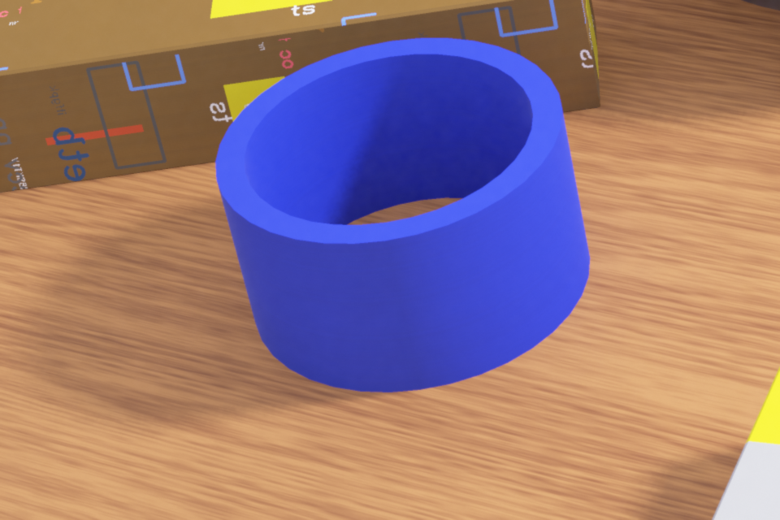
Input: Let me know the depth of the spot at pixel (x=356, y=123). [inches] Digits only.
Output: 33.0
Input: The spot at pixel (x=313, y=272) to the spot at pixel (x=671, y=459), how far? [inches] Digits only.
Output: 4.0
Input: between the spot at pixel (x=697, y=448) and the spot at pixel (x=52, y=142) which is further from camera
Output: spot at pixel (x=52, y=142)
